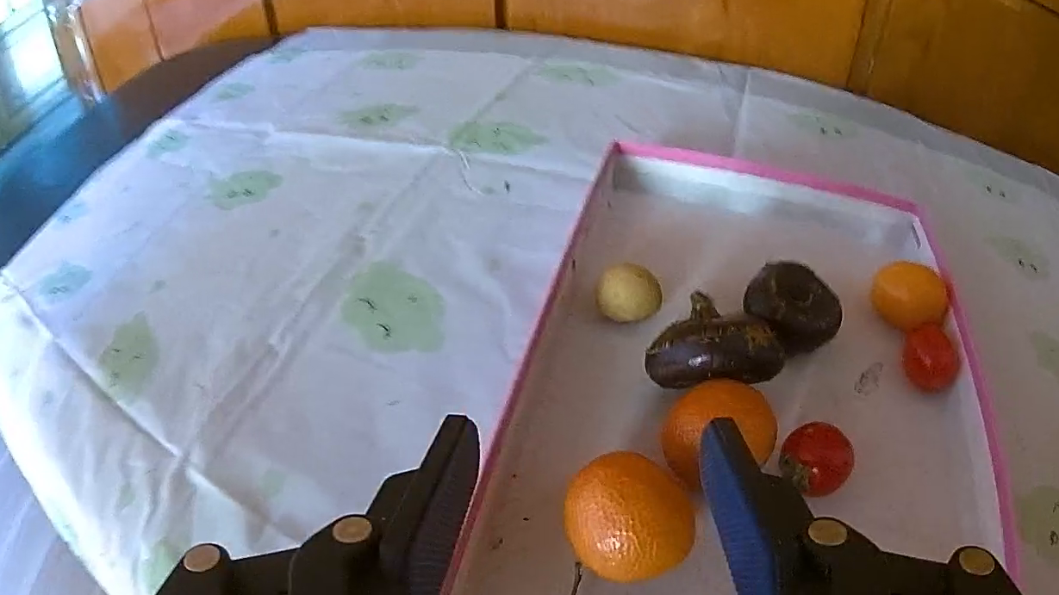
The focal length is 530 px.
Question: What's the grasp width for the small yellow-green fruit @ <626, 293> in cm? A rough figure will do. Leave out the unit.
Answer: 3

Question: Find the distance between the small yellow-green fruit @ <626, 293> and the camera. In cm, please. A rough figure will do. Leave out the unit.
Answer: 22

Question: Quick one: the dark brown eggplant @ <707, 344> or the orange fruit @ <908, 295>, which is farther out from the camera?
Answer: orange fruit

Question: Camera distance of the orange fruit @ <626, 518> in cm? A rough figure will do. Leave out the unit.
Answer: 14

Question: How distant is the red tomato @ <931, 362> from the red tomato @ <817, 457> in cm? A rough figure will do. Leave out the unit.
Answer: 9

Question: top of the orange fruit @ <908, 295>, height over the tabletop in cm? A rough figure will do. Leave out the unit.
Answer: 3

